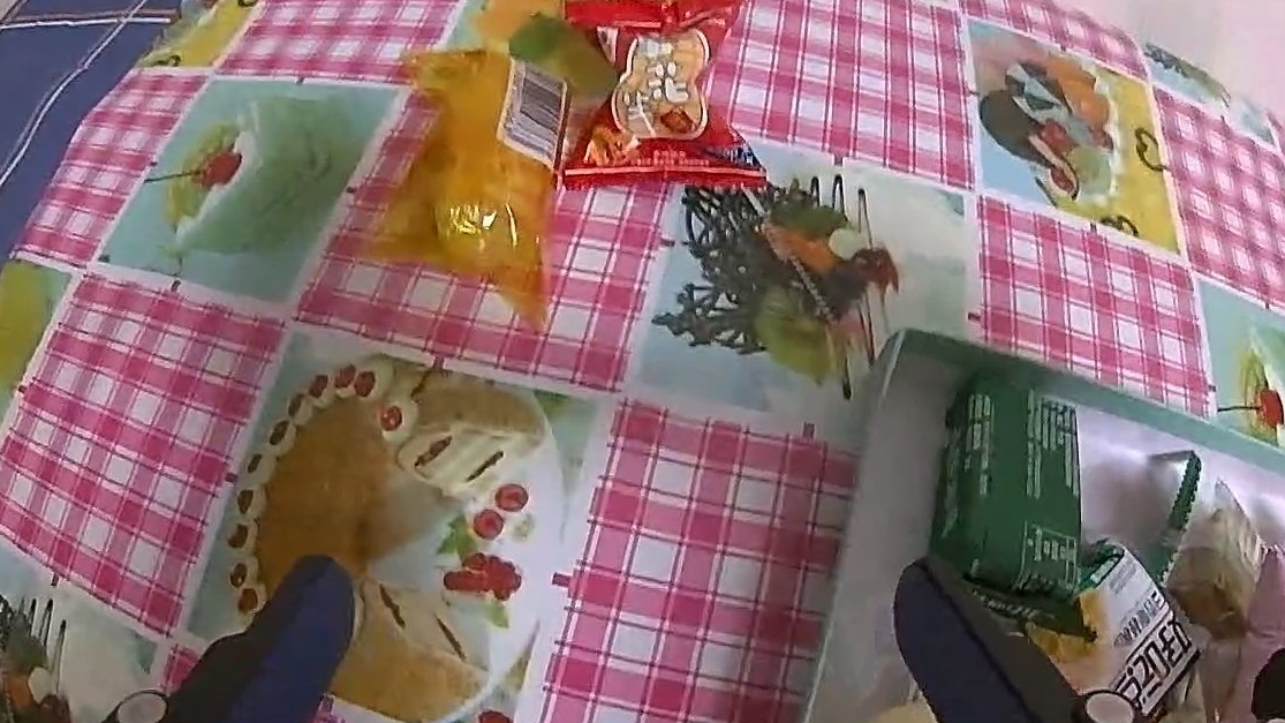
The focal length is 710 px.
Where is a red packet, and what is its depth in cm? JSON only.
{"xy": [663, 96], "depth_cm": 22.9}
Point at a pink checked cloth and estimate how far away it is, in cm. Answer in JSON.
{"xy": [379, 4], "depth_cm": 31.3}
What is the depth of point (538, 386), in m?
0.230
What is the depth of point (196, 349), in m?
0.236
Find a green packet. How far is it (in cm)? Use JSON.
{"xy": [1008, 488], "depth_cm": 17.8}
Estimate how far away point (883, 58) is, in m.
0.292
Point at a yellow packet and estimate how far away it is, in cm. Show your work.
Location: (477, 177)
Edge pixels: (407, 169), (555, 194)
Span in the image = sqrt((555 - 407)^2 + (194 - 169)^2) = 150 px
Real span: about 4.9 cm
Distance from the camera = focal length * real span / span in the image = 710 * 4.9 / 150 = 23.2 cm
